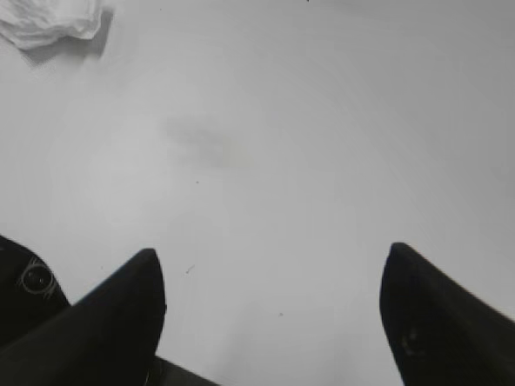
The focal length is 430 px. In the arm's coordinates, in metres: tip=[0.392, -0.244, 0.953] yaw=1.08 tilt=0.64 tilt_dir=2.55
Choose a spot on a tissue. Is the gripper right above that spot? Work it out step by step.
Tissue: pixel (31, 23)
Spot straight below the gripper: (252, 282)
Gap right in the image ≈ -0.143 m
Gap up in the image ≈ 0.164 m
Image right, in the arm's axes = (cos(yaw), sin(yaw)) = (cos(1.08), sin(1.08)) = (0.471, 0.882)
Image up, in the arm's axes = (-sin(yaw), cos(yaw)) = (-0.882, 0.471)
Move = gap right × image right + gap up × image up = -0.143 × (0.471, 0.882) + 0.164 × (-0.882, 0.471) = (-0.212, -0.049) m
New position = tip + move = (0.392, -0.244) + (-0.212, -0.049) = (0.180, -0.293) m
Distance to move = √((-0.212)² + (-0.049)²) = 0.218 m
Lined up (within 0.02 m)? 0.218 ≥ 0.02, so no
